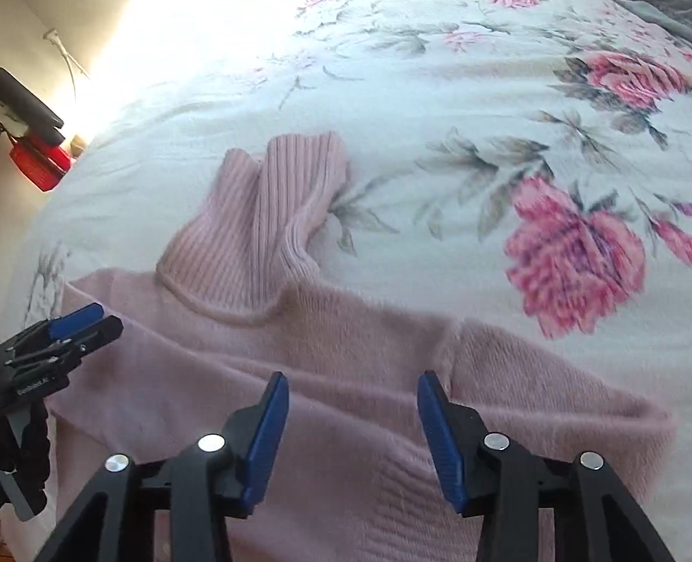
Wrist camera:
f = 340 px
- the spot at (435, 486) depth estimate (mm): 129
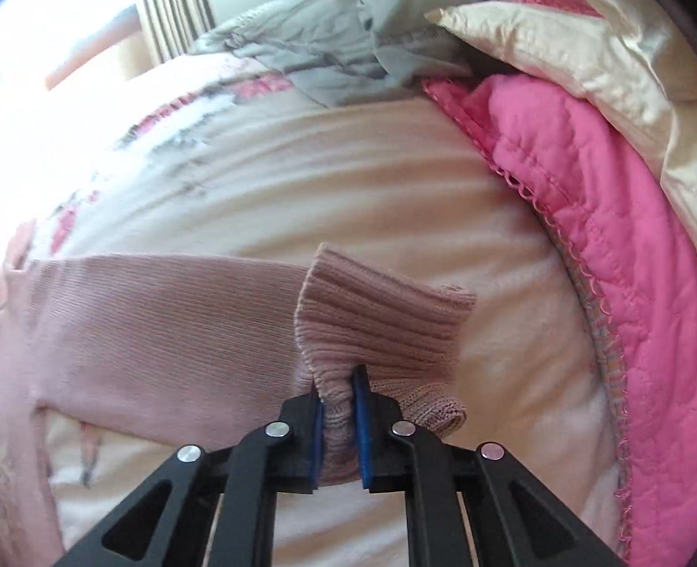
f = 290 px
- the spot at (278, 135) depth estimate (mm): 226
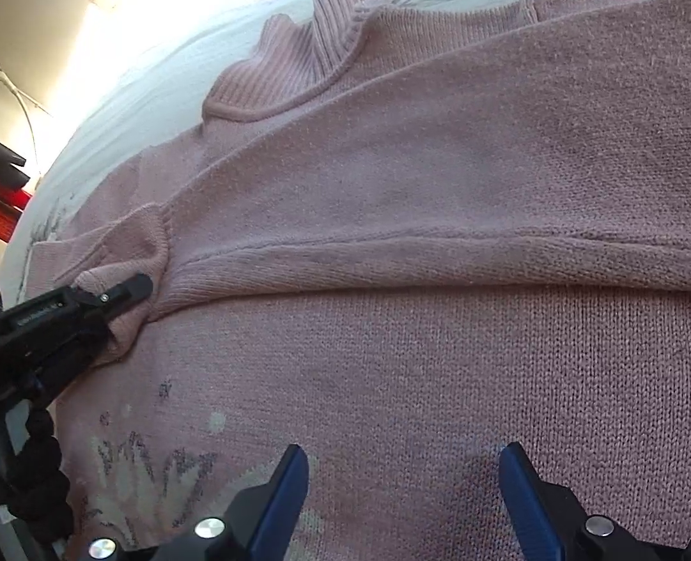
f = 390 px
- the spot at (376, 110) depth estimate (mm): 199
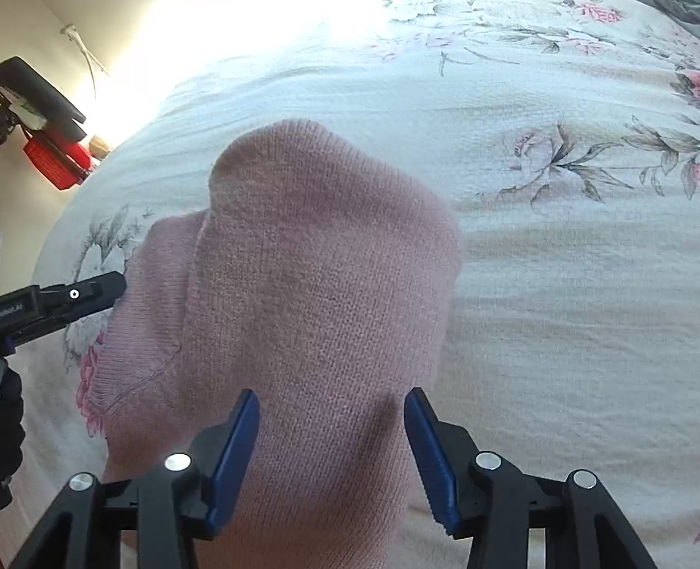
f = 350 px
- the spot at (211, 21) depth estimate (mm): 1261
